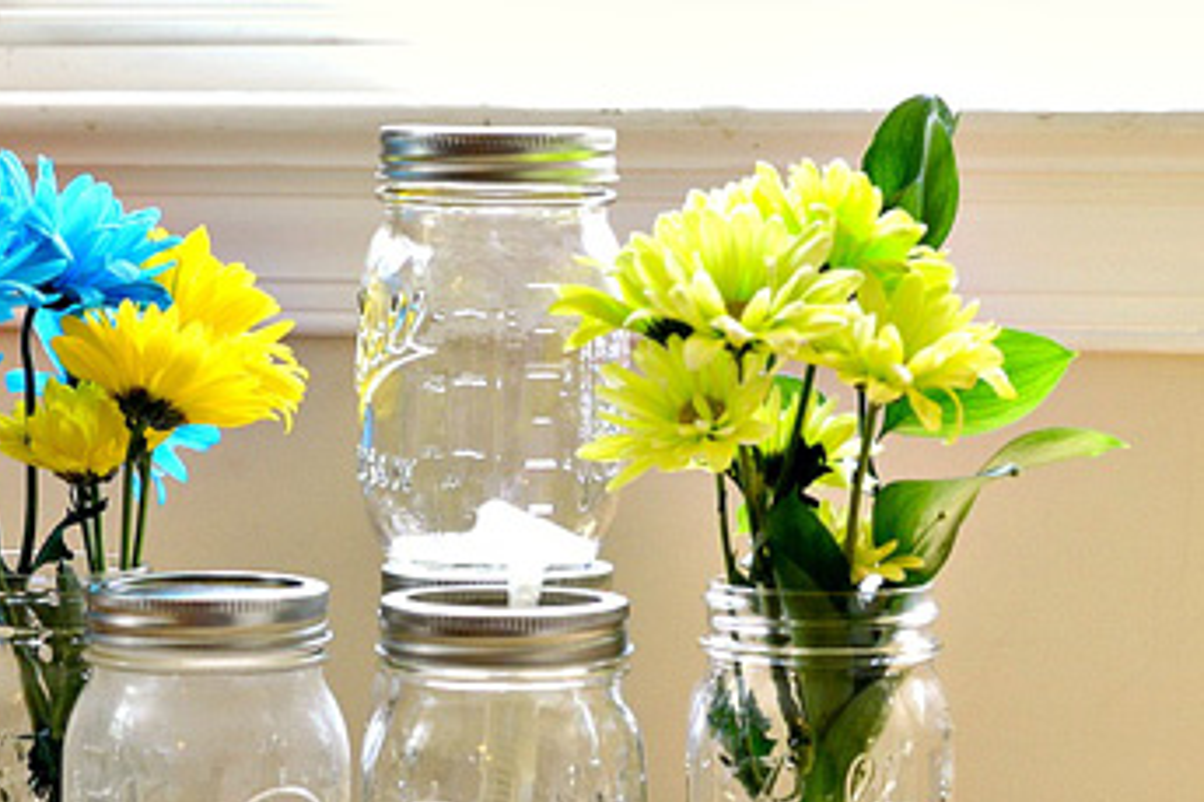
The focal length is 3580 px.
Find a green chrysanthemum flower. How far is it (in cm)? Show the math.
Location: (719, 285)
Edges: (561, 292), (859, 278)
Size in pixels = sqrt((859 - 561)^2 + (292 - 278)^2) = 298 px
Actual size ≈ 8.4 cm
Distance from the camera = focal length * actual size / size in pixels = 3580 * 8.4 / 298 = 100.9 cm
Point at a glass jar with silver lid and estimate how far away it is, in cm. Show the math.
Location: (484, 348)
Edges: (474, 572), (495, 127)
Size in pixels = sqrt((495 - 474)^2 + (572 - 127)^2) = 445 px
Actual size ≈ 14.2 cm
Distance from the camera = focal length * actual size / size in pixels = 3580 * 14.2 / 445 = 114.2 cm
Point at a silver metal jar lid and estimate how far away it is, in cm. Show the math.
Location: (502, 628)
Edges: (383, 628), (624, 628)
Size in pixels = 624 - 383 = 241 px
Actual size ≈ 6.8 cm
Distance from the camera = focal length * actual size / size in pixels = 3580 * 6.8 / 241 = 101.0 cm
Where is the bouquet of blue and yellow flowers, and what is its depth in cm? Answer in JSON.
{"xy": [71, 376], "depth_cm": 111.4}
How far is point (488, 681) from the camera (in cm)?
100.8
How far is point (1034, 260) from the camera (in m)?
1.263
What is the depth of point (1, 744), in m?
1.101
